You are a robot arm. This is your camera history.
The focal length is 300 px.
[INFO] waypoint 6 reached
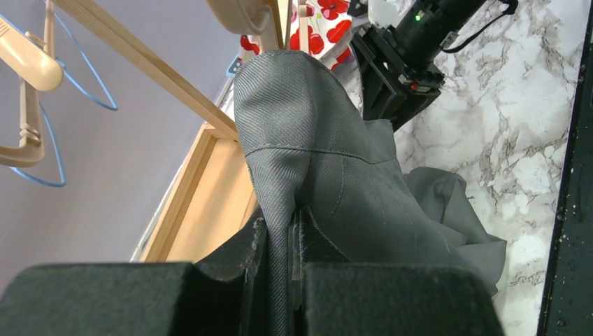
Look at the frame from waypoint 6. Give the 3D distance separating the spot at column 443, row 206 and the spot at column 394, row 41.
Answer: Approx. 22.3 centimetres
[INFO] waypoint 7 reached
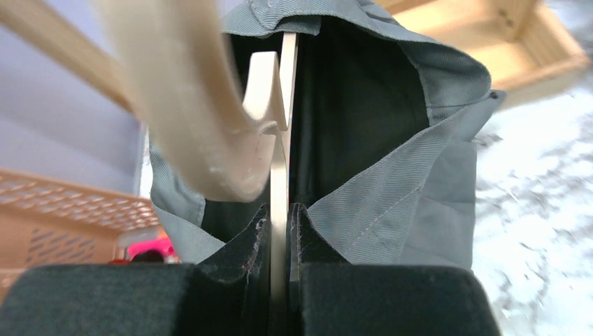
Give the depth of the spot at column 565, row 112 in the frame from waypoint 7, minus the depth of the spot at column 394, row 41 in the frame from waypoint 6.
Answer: 5.0 centimetres
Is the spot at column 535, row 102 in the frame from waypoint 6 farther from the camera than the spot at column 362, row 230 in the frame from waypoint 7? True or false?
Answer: True
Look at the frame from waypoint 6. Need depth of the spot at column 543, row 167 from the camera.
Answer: Approx. 39.5 centimetres
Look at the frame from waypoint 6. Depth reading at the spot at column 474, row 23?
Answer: Approx. 54.0 centimetres
